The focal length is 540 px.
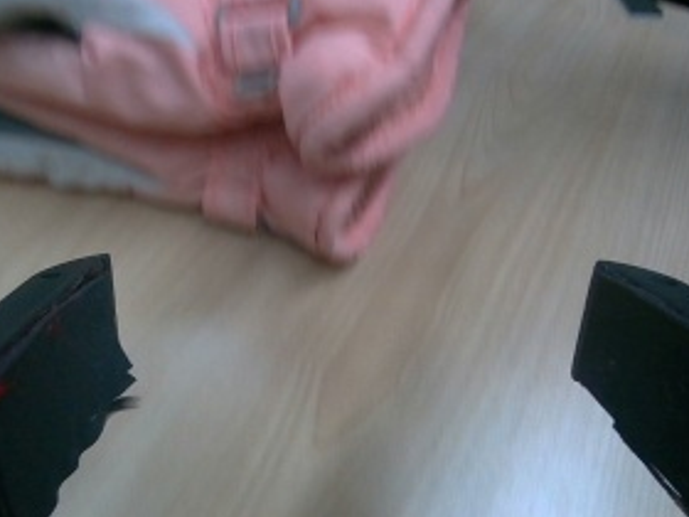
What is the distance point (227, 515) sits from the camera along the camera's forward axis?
0.489ft

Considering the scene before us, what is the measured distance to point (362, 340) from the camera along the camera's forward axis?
0.19 metres

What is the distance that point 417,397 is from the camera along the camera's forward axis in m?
0.18

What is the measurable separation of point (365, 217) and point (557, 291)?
0.08 meters

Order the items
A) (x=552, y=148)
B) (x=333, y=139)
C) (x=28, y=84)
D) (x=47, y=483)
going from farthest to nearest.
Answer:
(x=552, y=148) > (x=28, y=84) > (x=333, y=139) > (x=47, y=483)

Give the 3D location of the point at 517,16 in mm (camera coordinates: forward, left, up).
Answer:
(345, -107, 151)

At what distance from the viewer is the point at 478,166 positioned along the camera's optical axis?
0.25 meters

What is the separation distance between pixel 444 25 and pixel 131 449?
16.1cm

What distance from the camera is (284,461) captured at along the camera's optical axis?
0.16 m

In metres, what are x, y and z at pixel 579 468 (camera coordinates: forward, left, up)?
(0.171, -0.073, -0.066)

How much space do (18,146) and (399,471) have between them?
186 mm

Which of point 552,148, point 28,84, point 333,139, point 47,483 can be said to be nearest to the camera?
point 47,483

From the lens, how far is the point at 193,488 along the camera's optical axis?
15.2 cm

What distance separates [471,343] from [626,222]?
0.10 m

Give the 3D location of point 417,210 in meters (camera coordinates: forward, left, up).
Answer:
(0.231, -0.030, 0.020)

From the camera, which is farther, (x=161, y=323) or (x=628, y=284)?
(x=161, y=323)

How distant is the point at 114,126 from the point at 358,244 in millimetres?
99

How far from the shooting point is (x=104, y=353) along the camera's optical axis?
81 mm

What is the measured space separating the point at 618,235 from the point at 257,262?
15.3 cm

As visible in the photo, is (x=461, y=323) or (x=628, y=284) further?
(x=461, y=323)

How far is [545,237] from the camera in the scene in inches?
9.06

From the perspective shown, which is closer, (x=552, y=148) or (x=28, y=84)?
(x=28, y=84)

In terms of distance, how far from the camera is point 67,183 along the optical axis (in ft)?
0.69
